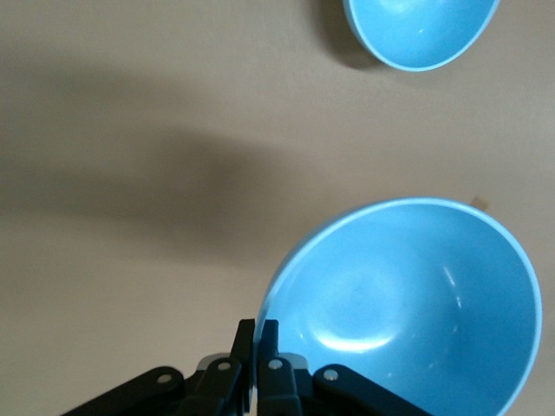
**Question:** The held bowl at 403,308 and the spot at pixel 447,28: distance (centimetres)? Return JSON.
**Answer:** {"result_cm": 26}

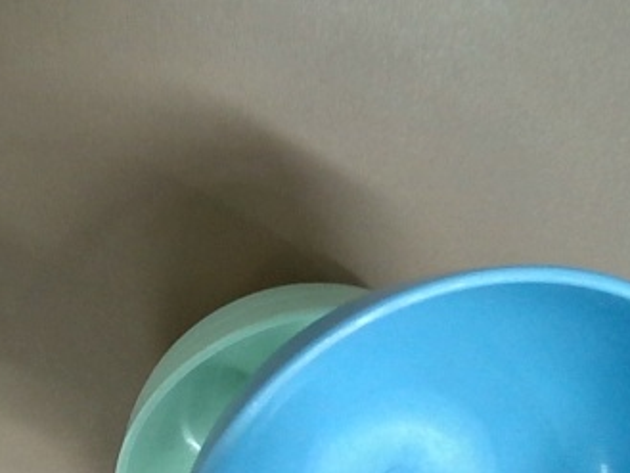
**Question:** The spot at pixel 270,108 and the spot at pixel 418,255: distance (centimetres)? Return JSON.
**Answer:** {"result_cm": 8}

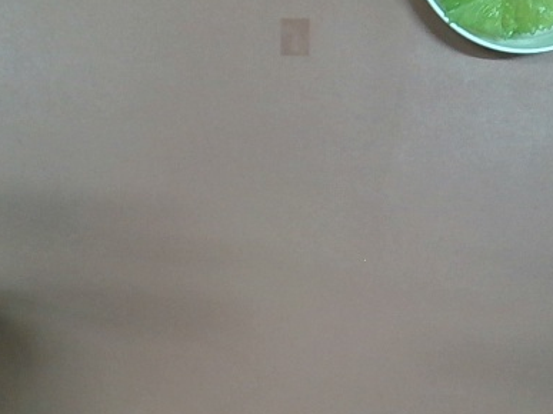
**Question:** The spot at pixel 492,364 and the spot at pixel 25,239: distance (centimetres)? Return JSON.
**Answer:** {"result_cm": 44}

